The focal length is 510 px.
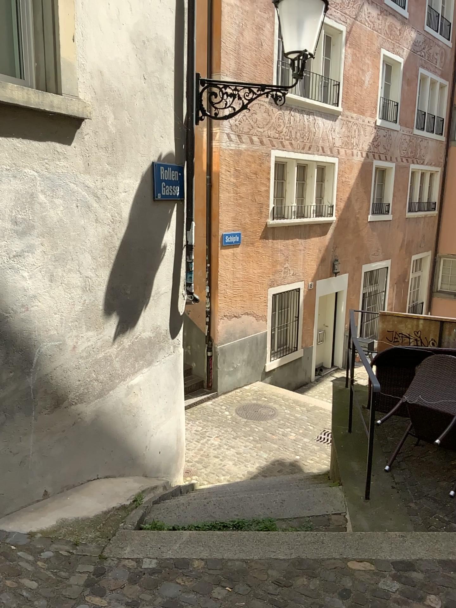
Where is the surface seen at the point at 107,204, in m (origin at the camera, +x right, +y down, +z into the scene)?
(-0.87, -0.70, 3.61)

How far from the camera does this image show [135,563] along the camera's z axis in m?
2.76

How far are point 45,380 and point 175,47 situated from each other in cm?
299

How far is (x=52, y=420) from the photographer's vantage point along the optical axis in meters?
3.38

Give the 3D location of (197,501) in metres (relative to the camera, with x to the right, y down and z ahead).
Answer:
(-0.24, 1.48, 3.76)

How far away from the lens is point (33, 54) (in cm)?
302

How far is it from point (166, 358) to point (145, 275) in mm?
928

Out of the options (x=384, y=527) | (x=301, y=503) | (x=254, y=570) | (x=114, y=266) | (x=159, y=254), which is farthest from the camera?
(x=159, y=254)

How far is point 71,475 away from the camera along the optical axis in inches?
142

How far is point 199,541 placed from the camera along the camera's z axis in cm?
297

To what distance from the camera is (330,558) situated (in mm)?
2848

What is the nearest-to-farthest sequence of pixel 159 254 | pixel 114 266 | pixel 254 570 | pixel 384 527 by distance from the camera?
pixel 254 570 < pixel 384 527 < pixel 114 266 < pixel 159 254

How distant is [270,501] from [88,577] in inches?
57.6

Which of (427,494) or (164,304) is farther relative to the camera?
(164,304)

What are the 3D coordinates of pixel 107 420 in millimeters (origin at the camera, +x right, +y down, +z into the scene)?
(-950, 920, 3939)

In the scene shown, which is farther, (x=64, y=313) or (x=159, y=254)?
(x=159, y=254)

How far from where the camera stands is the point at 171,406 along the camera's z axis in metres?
4.84

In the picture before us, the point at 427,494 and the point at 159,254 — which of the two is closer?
the point at 427,494

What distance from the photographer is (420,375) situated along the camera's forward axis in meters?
4.09

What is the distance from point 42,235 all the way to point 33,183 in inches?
12.2

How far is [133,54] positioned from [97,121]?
0.67m

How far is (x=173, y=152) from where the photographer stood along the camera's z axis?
14.3 ft

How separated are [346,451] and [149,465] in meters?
1.74
